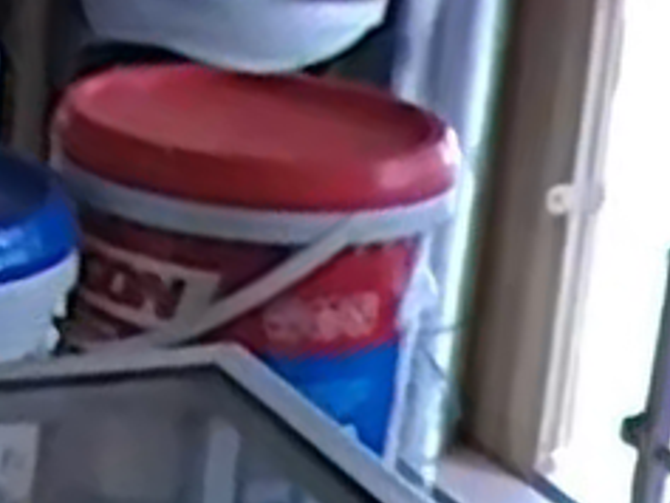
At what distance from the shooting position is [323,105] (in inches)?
73.52

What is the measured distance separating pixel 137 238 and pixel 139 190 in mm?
38

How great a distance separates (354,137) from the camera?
6.058 ft

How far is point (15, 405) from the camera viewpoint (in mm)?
1040

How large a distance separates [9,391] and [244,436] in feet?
0.437

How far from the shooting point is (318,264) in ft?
4.884

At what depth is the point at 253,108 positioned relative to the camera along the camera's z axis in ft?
5.798

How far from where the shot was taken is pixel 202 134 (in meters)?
1.731

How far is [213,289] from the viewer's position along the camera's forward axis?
4.886ft

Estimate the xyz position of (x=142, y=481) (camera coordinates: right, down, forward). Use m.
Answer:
(-0.163, 0.195, 1.643)

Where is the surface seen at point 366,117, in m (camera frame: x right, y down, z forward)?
(0.029, -0.130, 1.886)

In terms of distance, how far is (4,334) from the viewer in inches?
54.41

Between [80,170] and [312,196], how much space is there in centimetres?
18.0

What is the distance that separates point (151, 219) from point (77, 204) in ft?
0.197

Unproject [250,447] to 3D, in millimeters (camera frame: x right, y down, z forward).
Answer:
(-47, 107, 1067)

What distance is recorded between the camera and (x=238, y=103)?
174.6 centimetres

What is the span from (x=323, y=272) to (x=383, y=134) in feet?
1.377
